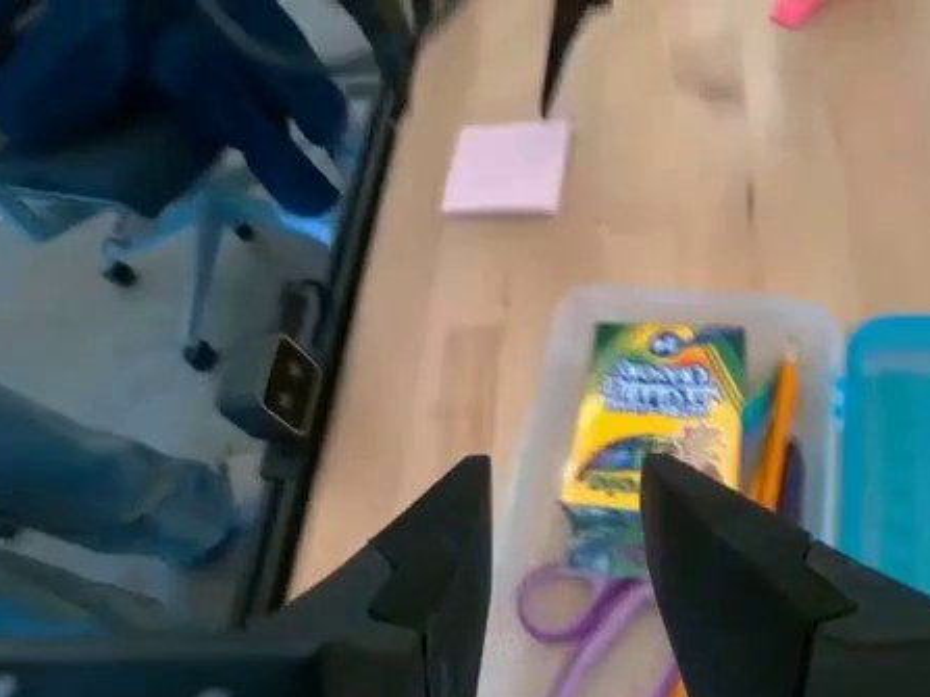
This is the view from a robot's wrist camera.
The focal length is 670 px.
If the orange pencil located at 779,423 got shoved away from the purple-handled scissors located at 585,627, would it move to the right from the camera's view?
Yes.
If someone at the camera is told to take the rightmost of the two, which do they pick, the orange pencil located at 779,423 or the purple-handled scissors located at 585,627?
The orange pencil.
If a scanner read this picture from top to bottom, which of the orange pencil located at 779,423 or the purple-handled scissors located at 585,627 would get scanned first?
The orange pencil.
